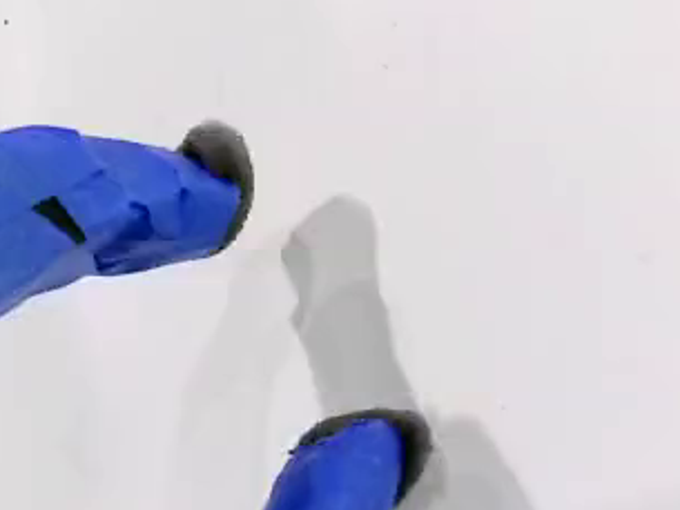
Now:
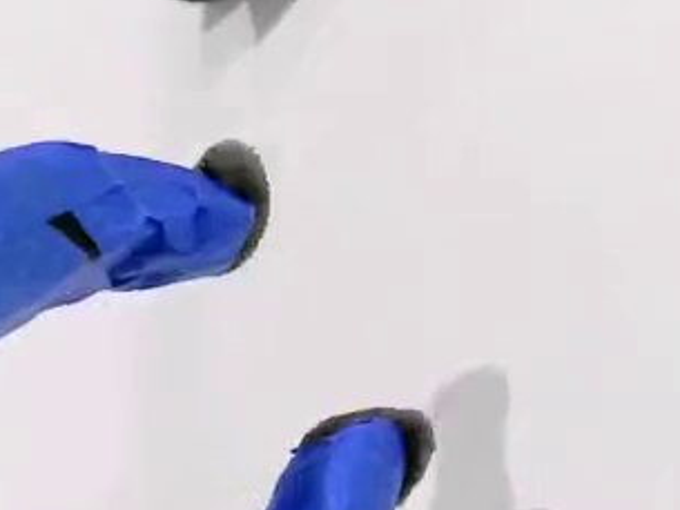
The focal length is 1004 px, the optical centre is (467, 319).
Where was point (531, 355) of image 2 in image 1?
[553, 241]
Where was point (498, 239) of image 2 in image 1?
[479, 109]
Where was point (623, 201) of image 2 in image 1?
[635, 48]
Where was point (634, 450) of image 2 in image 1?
out of view
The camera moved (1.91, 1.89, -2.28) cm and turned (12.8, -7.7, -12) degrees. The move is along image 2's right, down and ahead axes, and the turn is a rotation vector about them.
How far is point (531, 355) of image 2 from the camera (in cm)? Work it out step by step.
Same point in image 1: (553, 241)
Lens distortion: small
With the camera's turn undone = (553, 241) rotated by (-12.8, 7.7, 12) degrees = (683, 501)
Shift in x = 683 − 531 = 152 px
Pixels from centre = 683 − 467 = 216 px
Depth = (focal length × move right − pixels from centre × move ahead) ÷ shift = (1004 × 1.91 − 216 × (-2.28)) ÷ 152 = (1917.64 − (-492.48)) ÷ 152 = 2410.12 ÷ 152 = 15.9 cm
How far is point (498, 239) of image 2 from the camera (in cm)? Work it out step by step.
Same point in image 1: (479, 109)
Lens distortion: small
With the camera's turn undone = (479, 109) rotated by (-12.8, 7.7, 12) degrees = (633, 355)
Shift in x = 633 − 498 = 135 px
Pixels from centre = 633 − 467 = 166 px
Depth = (focal length × move right − pixels from centre × move ahead) ÷ shift = (1004 × 1.91 − 166 × (-2.28)) ÷ 135 = (1917.64 − (-378.48)) ÷ 135 = 2296.12 ÷ 135 = 17.0 cm
